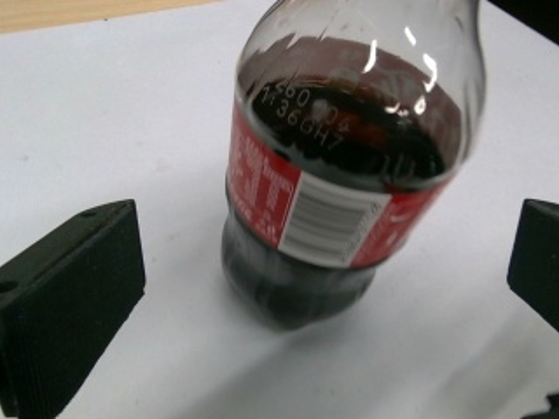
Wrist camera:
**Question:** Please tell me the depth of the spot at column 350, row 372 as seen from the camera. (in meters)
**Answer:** About 0.148 m.

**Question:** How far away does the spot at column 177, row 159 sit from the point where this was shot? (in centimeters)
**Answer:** About 19.9 cm.

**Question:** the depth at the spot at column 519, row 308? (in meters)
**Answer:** About 0.178 m.

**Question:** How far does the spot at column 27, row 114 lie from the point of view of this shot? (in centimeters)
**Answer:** About 20.1 cm.

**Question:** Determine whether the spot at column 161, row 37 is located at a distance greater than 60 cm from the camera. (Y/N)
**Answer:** N.

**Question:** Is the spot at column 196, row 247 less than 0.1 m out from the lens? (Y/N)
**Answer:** N.

